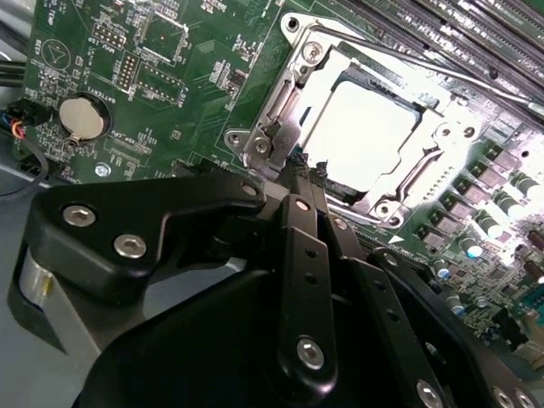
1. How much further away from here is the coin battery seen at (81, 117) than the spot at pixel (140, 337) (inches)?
The gap is 4 in.
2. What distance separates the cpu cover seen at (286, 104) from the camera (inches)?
That's 6 in.
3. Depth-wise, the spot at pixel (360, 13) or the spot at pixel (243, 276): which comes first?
I'd say the spot at pixel (243, 276).
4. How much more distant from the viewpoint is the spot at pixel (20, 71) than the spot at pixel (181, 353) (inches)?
It's 4 in deeper.
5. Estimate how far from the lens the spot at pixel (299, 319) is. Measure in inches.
The camera is 3 in from the spot at pixel (299, 319).
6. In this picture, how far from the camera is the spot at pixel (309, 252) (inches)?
Maybe 4 in.
